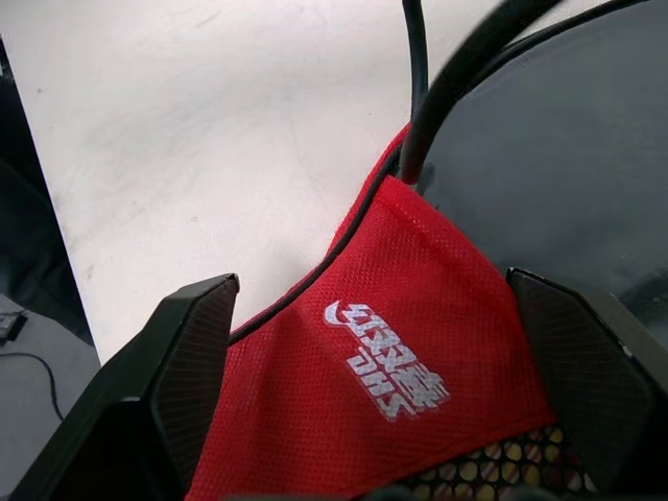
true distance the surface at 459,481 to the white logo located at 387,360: 30 mm
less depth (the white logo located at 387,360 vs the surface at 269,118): the white logo located at 387,360
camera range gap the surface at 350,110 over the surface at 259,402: 85 mm
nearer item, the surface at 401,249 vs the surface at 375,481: the surface at 375,481
